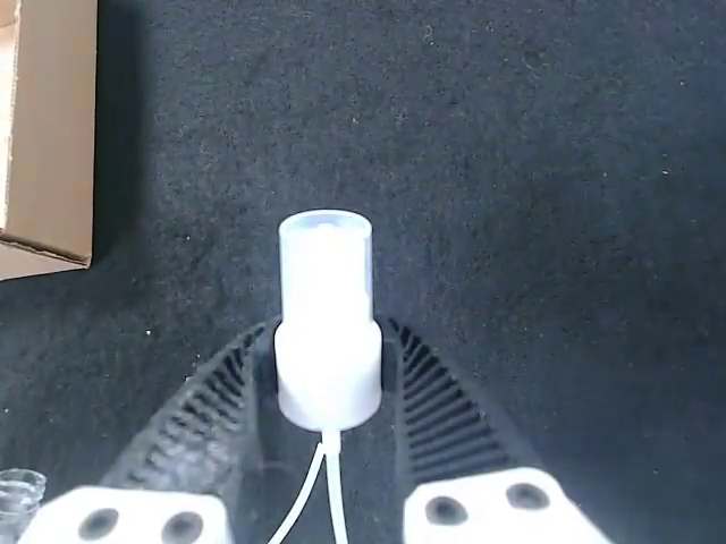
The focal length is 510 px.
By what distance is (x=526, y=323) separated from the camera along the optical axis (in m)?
0.20

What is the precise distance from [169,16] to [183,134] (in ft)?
0.22

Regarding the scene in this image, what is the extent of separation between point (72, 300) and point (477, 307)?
0.619ft

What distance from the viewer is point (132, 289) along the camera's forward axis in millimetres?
236

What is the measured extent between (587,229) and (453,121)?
0.07 m

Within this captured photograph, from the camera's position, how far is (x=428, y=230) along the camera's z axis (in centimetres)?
21.0

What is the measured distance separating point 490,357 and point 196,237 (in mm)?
139

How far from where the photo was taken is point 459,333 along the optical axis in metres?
0.20

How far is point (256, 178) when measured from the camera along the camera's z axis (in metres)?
0.23

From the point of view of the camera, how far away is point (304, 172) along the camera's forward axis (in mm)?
227

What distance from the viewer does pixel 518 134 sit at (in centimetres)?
20.8

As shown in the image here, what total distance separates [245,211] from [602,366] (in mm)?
160

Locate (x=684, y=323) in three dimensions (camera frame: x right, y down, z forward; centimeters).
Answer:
(11.4, 1.9, 18.8)

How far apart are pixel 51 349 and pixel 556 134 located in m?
0.24

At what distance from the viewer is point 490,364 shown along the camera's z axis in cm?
19.7

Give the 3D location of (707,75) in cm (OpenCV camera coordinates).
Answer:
(13.0, -7.7, 19.8)

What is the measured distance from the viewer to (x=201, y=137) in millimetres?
241

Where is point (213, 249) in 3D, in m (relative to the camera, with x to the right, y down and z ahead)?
(-0.071, -0.010, 0.229)
